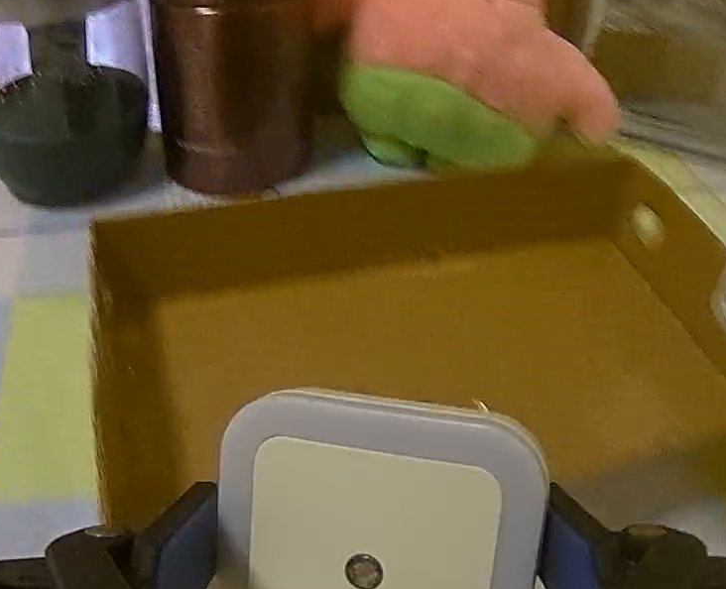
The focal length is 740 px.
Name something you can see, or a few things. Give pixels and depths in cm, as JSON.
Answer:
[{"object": "white night light", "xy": [377, 545], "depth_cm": 12.0}, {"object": "cardboard tray", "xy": [400, 273], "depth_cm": 44.2}]

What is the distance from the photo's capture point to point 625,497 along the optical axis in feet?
1.060

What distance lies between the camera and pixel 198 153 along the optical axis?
49.0 cm

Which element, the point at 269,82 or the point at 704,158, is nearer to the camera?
the point at 269,82

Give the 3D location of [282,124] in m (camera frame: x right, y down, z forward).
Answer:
(-0.055, -0.116, 0.497)

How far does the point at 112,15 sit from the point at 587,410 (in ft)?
1.250

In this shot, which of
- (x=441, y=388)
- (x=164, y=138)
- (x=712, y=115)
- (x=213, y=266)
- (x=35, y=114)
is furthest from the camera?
(x=712, y=115)

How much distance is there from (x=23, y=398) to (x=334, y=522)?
0.285 m

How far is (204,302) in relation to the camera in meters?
0.412

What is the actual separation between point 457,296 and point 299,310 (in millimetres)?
93

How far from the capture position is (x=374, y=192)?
0.411 metres

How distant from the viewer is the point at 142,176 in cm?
51.8

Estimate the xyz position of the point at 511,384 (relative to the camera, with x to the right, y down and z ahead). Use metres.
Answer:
(0.077, 0.047, 0.381)

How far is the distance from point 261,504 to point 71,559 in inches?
1.63

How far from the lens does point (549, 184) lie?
44.6 centimetres

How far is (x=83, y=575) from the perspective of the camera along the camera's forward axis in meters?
0.085

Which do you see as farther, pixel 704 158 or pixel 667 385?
pixel 704 158

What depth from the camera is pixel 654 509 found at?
31.7 centimetres
